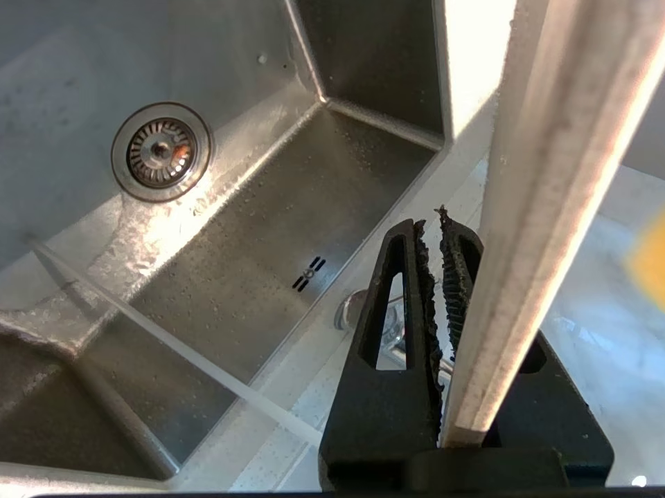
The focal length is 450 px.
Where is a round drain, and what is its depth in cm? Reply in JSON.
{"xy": [163, 139], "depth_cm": 49.3}
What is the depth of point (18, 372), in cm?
39.8
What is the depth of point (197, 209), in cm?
56.2
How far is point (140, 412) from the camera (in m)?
0.47
